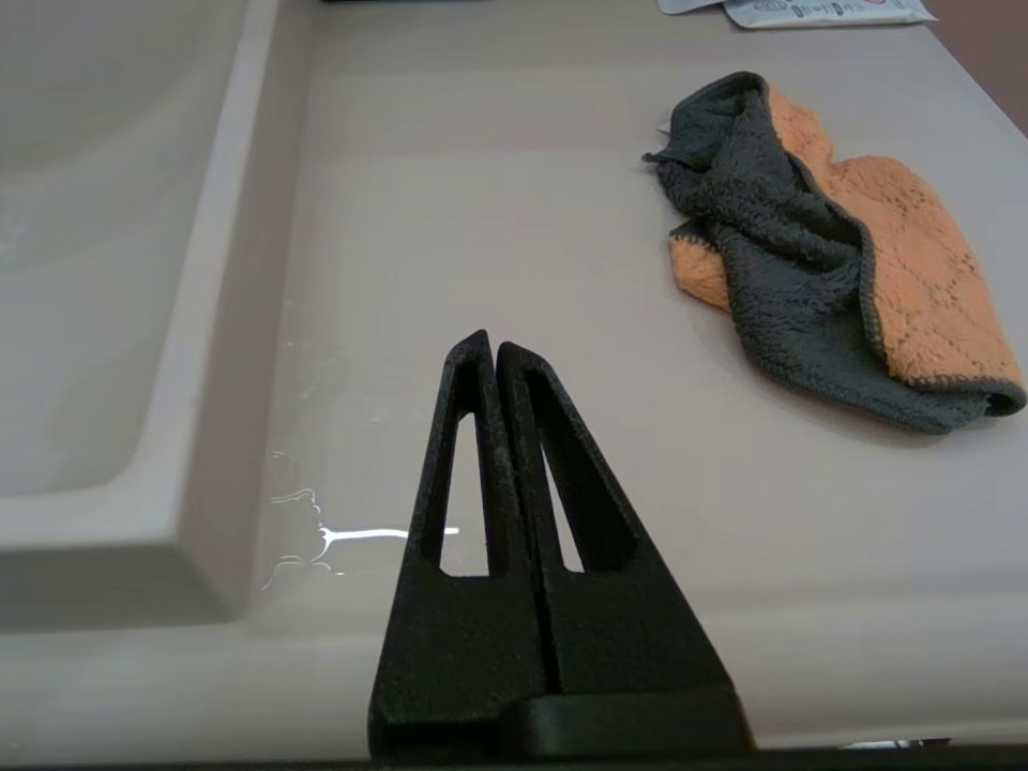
Is the sink basin near x=16, y=140 on the right-hand or left-hand side of the towel near x=820, y=247 in this picture?
Answer: Left.
Is the towel near x=820, y=247 less than 10in wide? True or false?
Answer: True.
